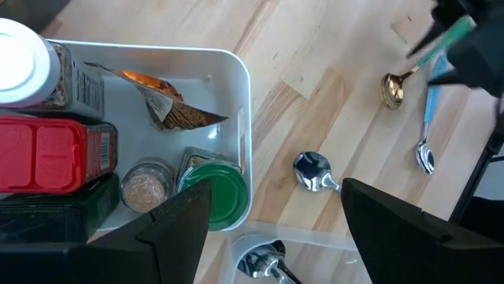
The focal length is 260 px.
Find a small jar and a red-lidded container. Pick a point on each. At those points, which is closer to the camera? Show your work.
Small jar: pixel (147, 186), depth ≈ 19.9 cm
Red-lidded container: pixel (58, 152), depth ≈ 16.1 cm
Compare the depths: 16.1 < 19.9
Closer to the camera: red-lidded container
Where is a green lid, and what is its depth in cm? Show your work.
Position in the image: (230, 192)
Edges: (198, 165), (237, 219)
Apparent span = √((237 − 198)² + (219 − 165)²) = 67 px
Real span ≈ 4.4 cm
Distance = focal length × real span ÷ apparent span = 260 × 4.4 ÷ 67 = 17.1 cm
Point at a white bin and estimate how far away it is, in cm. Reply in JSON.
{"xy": [207, 73], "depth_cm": 24.4}
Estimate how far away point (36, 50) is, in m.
0.139
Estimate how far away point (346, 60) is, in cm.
30.7
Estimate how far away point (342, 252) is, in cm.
31.8
